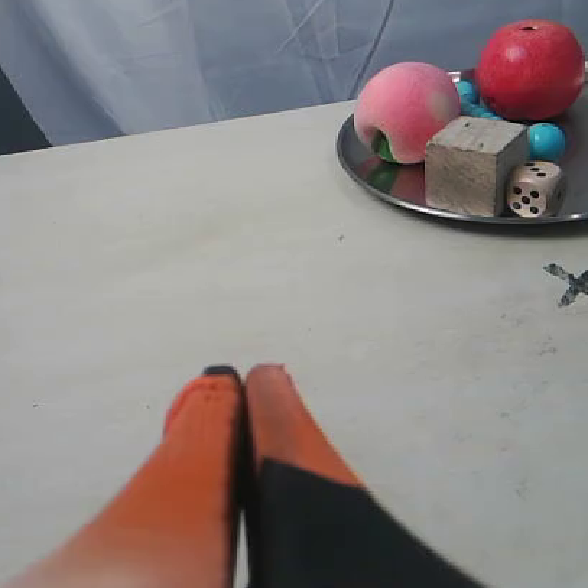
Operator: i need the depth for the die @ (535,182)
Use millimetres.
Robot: 454
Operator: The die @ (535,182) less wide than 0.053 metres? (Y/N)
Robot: Y
